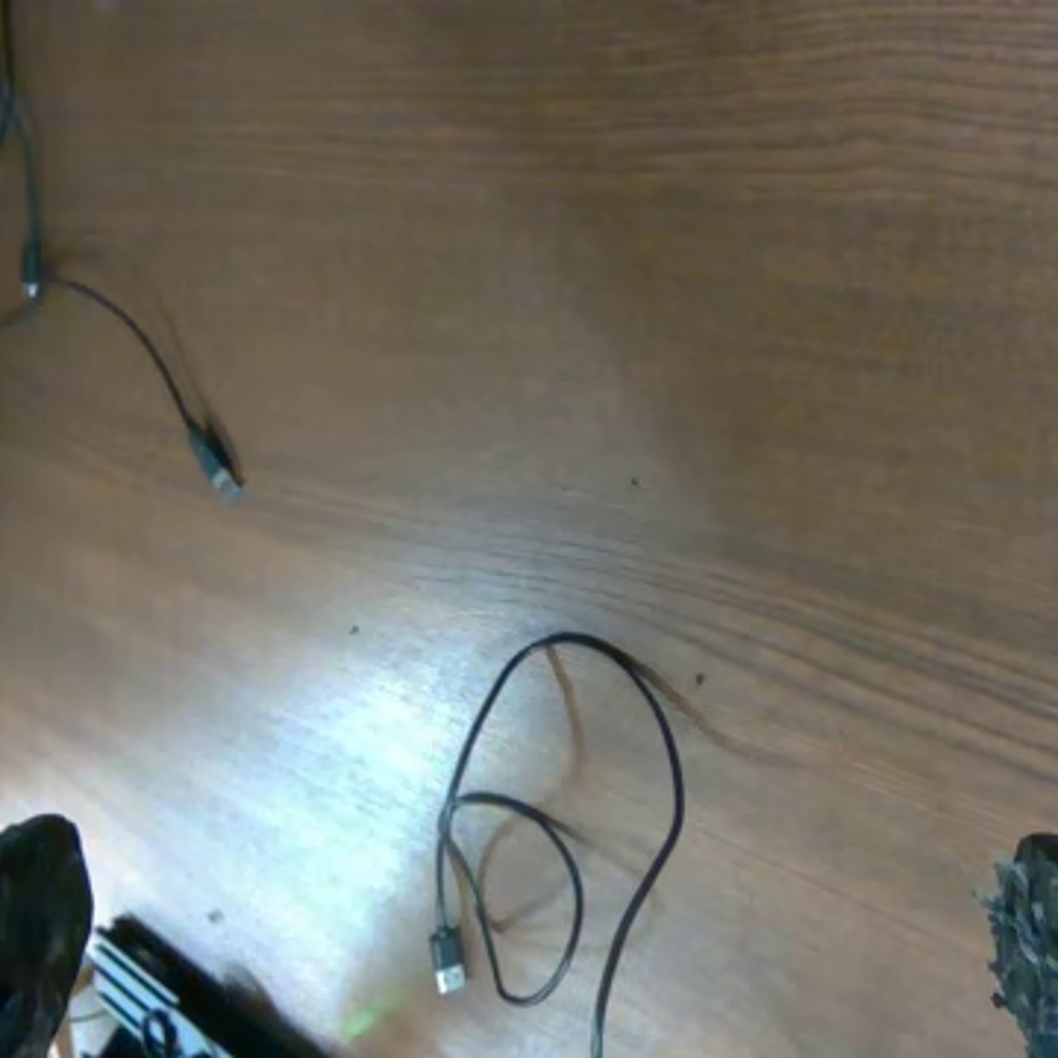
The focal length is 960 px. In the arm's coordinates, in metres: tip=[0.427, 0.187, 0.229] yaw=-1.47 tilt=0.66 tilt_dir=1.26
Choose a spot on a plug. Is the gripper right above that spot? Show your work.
Plug: at (448, 941)
Going straight down, the gripper lands at: (1014, 533)
Error right in the picture ~ -0.230 m
Error up in the picture ~ -0.226 m
Picture right, in the arm's axes = (cos(yaw), sin(yaw)) = (cos(-1.47), sin(-1.47)) = (0.101, -0.995)
Picture up, in the arm's axes = (-sin(yaw), cos(yaw)) = (0.995, 0.101)
Move = error right * picture right + error up * picture up = -0.230 * (0.101, -0.995) + (-0.226) * (0.995, 0.101) = (-0.248, 0.206) m
Goal = tip + move = (0.427, 0.187) + (-0.248, 0.206) = (0.179, 0.393) m
Distance to move = sqrt((-0.248)**2 + 0.206**2) = 0.322 m
Lined up (within 0.02 m)? 0.322 >= 0.02, so no
